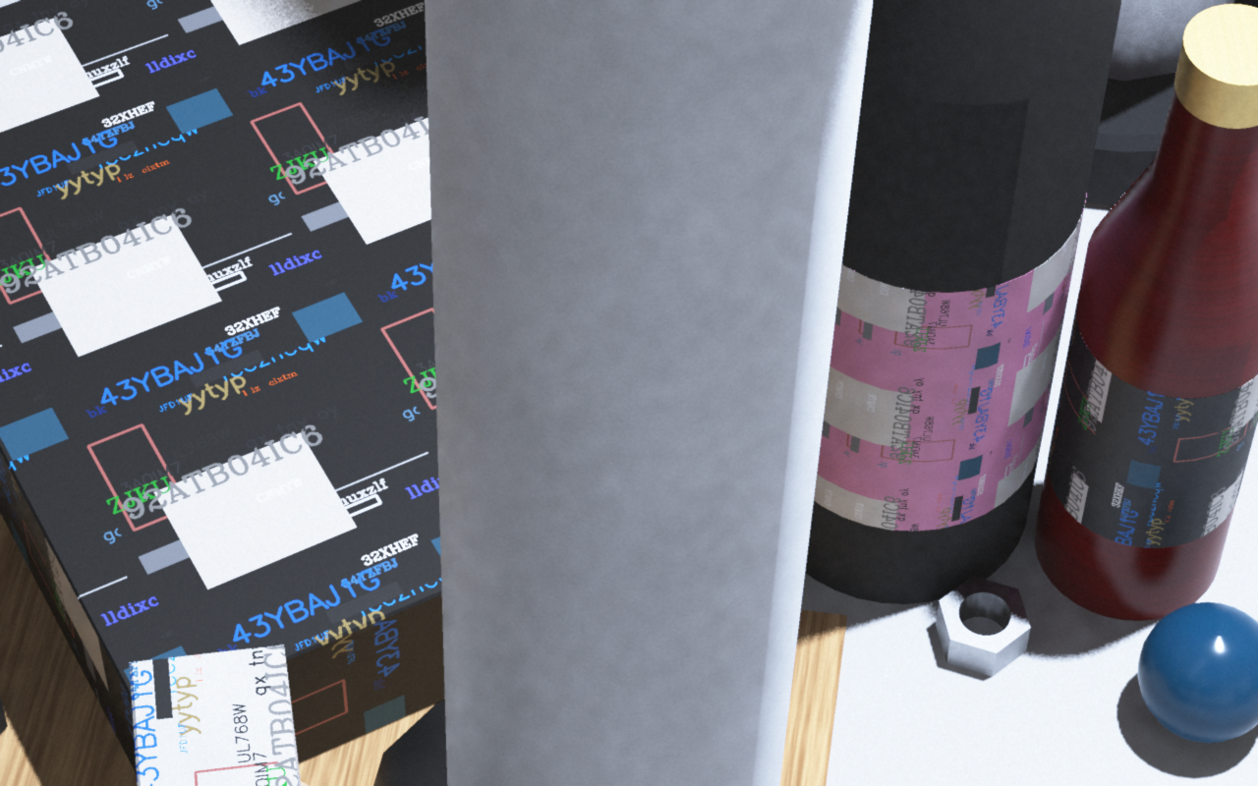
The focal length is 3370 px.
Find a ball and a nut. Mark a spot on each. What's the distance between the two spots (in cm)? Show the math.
Ball: pixel (1202, 672), depth ≈ 100.9 cm
Nut: pixel (992, 607), depth ≈ 106.1 cm
Gap across the image ≈ 6.0 cm
Depth gap = 106.1 - 100.9 = 5.2 cm
Distance = sqrt(gap across the image^2 + depth gap^2) = sqrt(6.0^2 + 5.2^2) = 7.9 cm
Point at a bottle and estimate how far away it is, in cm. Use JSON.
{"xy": [1164, 352], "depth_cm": 96.2}
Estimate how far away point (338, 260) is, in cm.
107.6
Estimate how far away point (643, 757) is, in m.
0.719
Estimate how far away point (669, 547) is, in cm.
65.9
